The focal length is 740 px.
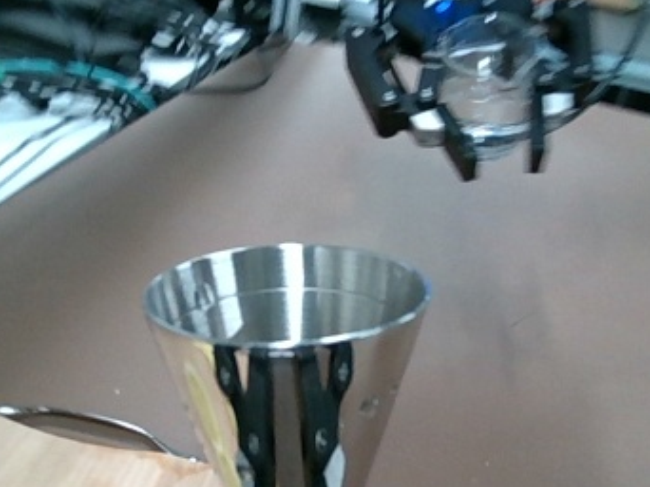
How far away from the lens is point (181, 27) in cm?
107.1

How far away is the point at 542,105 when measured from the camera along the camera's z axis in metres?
0.38

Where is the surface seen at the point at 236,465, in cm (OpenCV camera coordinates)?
(-1.3, 3.2, 10.5)

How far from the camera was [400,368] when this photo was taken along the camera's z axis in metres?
0.11

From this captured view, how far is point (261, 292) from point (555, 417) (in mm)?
353

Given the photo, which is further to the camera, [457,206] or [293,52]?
[293,52]

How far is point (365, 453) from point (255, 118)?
77.4 centimetres

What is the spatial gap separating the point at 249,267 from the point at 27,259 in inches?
16.28

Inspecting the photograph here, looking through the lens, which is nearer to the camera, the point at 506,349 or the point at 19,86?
the point at 506,349

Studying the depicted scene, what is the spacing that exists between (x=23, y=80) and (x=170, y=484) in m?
0.60

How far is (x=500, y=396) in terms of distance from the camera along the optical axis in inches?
17.59

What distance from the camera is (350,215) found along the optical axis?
0.66m

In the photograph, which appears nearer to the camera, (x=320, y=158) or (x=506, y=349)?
(x=506, y=349)

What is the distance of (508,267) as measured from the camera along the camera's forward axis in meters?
0.61

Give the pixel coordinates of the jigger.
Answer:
(289, 364)

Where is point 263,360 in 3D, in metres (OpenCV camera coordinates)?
(-0.008, 0.015, 0.094)

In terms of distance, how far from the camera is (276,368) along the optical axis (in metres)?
0.09

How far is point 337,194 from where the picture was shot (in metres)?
0.69
